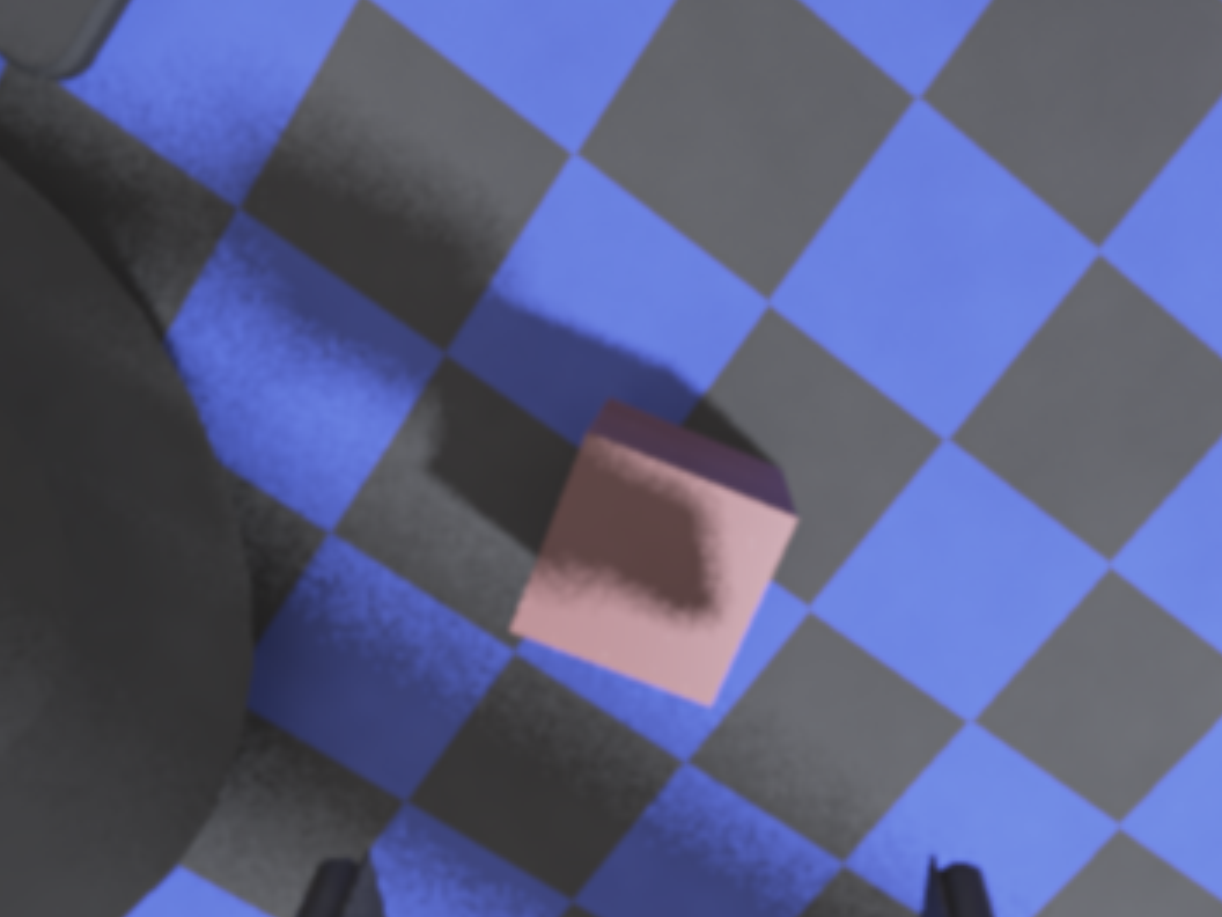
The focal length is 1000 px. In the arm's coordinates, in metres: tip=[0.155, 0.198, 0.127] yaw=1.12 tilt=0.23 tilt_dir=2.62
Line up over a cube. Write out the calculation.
Cube: pixel (657, 554)
Spot straight below the gripper: (675, 636)
Error right in the picture ≈ -0.001 m
Error up in the picture ≈ 0.035 m
Picture right, in the arm's axes = (cos(yaw), sin(yaw)) = (cos(1.12), sin(1.12)) = (0.436, 0.900)
Picture up, in the arm's axes = (-sin(yaw), cos(yaw)) = (-0.900, 0.436)
Move = error right × picture right + error up × picture up = -0.001 × (0.436, 0.900) + 0.035 × (-0.900, 0.436) = (-0.032, 0.014) m
Target = tip + move = (0.155, 0.198) + (-0.032, 0.014) = (0.123, 0.212) m
Length of the move = √((-0.032)² + 0.014²) = 0.035 m
Lined up before the move (within 0.02 m)? 0.035 ≥ 0.02, so no
